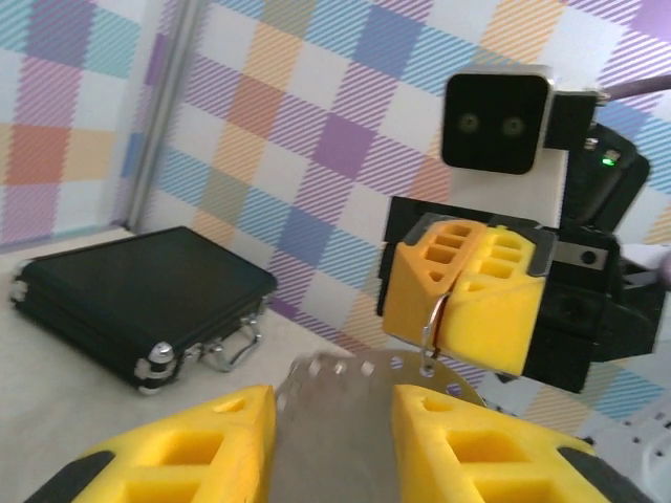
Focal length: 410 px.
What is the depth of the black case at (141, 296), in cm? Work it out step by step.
Actual size ~ 26.0 cm
Endpoints: (60, 252), (246, 354)
Size in pixels = sqrt((246 - 60)**2 + (354 - 252)**2) = 212 px
Depth = focal length * actual size / size in pixels = 410 * 26.0 / 212 = 50.3 cm
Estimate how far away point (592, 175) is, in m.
0.223
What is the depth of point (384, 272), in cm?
21.0
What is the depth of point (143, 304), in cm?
46.6
